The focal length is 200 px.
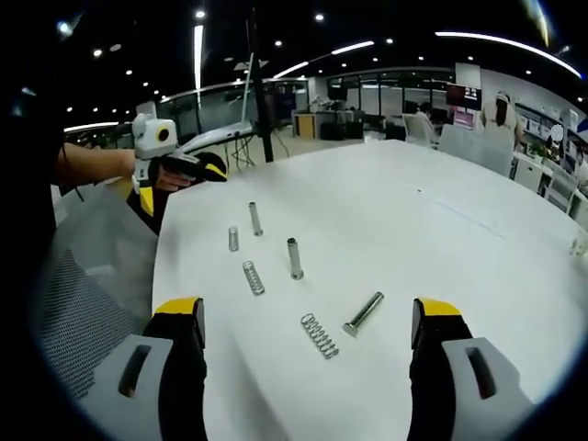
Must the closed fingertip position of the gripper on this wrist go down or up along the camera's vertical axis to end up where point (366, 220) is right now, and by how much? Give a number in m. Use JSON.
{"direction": "up", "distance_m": 0.056}

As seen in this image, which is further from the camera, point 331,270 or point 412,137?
point 412,137

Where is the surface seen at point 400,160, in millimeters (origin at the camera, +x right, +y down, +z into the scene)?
(373, -216, 657)

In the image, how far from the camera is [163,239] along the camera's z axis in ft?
1.094

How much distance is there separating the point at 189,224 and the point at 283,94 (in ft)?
20.168

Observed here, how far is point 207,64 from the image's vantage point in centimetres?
347.6

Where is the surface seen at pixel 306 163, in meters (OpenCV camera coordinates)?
(0.013, -0.189, 0.670)

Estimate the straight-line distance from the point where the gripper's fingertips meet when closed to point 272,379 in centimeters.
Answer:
9.2

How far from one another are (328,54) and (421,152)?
5540 mm

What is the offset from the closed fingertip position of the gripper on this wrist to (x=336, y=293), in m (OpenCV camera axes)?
(0.036, 0.028, 0.087)

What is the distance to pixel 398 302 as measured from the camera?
18.8 centimetres

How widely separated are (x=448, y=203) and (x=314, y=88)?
6350mm

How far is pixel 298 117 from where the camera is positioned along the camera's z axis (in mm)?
5178

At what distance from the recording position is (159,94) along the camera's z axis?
3688 millimetres

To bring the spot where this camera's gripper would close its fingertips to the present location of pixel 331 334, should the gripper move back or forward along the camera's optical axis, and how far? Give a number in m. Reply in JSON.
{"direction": "forward", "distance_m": 0.042}

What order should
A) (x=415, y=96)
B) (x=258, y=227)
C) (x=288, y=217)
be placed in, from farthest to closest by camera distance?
1. (x=415, y=96)
2. (x=288, y=217)
3. (x=258, y=227)

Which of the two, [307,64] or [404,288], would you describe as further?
[307,64]

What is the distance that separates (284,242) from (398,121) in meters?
5.274

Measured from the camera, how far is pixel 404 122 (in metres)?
2.256

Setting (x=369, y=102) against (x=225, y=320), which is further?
(x=369, y=102)

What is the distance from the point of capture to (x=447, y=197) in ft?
1.255

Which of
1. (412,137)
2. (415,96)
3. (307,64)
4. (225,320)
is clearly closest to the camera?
(225,320)

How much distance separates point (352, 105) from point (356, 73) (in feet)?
3.617

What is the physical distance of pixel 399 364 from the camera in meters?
0.126

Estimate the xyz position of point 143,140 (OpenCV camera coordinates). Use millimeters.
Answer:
(-269, -130, 228)

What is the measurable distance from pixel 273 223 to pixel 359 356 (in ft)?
0.865

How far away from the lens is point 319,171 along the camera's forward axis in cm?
57.8
